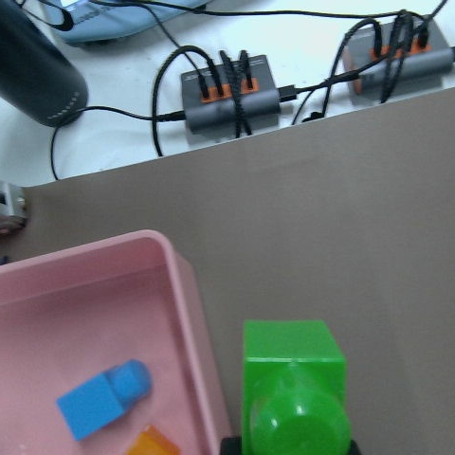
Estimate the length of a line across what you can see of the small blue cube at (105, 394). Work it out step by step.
Real span ≈ 3.2 cm
Edge pixels: (94, 376), (119, 417)
Apparent span = √((119 − 94)² + (417 − 376)²) = 48 px
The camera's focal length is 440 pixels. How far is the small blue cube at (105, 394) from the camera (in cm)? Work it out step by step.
Distance from the camera = focal length × real span ÷ apparent span = 440 × 3.2 ÷ 48 = 29.3 cm
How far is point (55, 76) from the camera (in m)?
0.41
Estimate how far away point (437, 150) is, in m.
0.34
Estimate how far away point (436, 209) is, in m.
0.34
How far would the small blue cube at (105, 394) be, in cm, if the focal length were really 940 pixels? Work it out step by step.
Distance from the camera = focal length × real span ÷ apparent span = 940 × 3.2 ÷ 48 = 62.7 cm
